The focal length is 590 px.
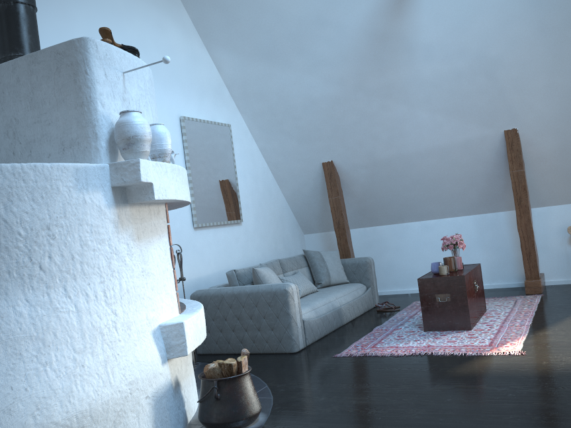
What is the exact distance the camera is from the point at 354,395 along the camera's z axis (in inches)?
147

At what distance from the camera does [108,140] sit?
3273mm

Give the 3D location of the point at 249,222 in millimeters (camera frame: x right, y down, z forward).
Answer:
(-442, 107, 7244)

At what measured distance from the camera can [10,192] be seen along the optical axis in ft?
9.07

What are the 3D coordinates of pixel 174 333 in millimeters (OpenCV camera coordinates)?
(-649, 695, 3417)

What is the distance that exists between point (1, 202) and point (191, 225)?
3454mm

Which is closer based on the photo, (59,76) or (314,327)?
(59,76)

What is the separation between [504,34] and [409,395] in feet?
12.8

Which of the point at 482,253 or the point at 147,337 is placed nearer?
the point at 147,337

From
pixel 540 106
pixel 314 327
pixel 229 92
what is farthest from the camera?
pixel 229 92

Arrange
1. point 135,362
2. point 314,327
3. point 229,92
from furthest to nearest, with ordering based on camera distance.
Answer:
point 229,92 > point 314,327 > point 135,362

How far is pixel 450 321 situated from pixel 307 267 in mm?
2142

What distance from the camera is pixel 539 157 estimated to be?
21.9 ft

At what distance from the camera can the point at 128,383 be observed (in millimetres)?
3013

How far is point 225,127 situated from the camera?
6955 millimetres

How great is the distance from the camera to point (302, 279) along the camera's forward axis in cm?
641

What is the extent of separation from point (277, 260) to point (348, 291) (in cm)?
88

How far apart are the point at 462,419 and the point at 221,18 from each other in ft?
16.4

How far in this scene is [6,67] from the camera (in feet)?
11.4

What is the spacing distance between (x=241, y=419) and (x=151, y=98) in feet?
6.96

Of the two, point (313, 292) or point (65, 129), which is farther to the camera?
point (313, 292)

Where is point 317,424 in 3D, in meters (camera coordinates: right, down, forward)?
(0.18, 1.19, 3.30)

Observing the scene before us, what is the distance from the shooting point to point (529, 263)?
6.72 meters
